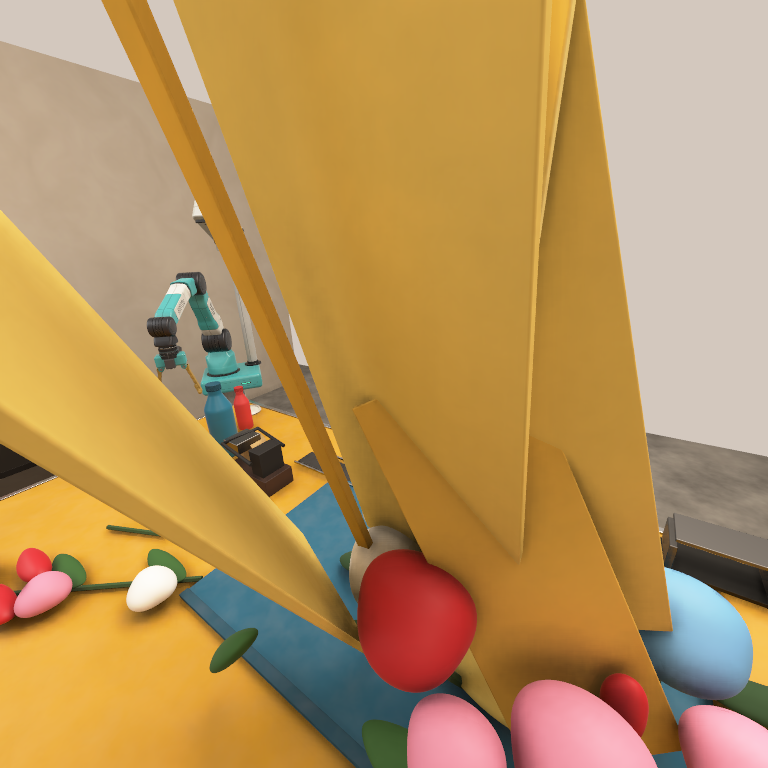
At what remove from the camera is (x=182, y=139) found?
0.690ft

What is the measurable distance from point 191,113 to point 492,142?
17.2 centimetres

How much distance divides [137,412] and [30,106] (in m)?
3.21

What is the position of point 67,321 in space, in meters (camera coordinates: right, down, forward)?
(-0.176, -0.035, 0.198)

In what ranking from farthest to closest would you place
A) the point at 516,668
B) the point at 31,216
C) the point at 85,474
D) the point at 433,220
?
the point at 31,216, the point at 516,668, the point at 433,220, the point at 85,474

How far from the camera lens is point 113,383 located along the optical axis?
20.2 centimetres

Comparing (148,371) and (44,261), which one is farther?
(148,371)

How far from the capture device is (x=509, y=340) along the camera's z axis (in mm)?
224

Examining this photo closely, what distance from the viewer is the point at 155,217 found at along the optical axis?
2.75 m

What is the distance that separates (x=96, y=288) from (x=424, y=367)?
3.12m

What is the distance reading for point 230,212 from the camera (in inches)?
9.27

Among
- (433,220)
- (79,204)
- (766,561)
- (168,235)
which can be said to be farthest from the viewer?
(168,235)

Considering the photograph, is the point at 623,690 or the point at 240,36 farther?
the point at 623,690

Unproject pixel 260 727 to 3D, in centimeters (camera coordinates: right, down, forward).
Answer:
(-18.7, 51.9, 53.7)

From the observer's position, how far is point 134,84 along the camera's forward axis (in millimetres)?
2508

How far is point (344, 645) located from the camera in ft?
2.08

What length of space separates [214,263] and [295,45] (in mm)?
3444

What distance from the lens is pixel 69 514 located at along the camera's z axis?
1.01 metres

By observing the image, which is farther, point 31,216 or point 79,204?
point 79,204

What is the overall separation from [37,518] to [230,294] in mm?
2699

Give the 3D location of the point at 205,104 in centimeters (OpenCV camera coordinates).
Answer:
(-146.0, -228.6, 290.8)

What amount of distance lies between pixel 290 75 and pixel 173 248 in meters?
3.28

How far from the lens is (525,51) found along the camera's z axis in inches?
5.71
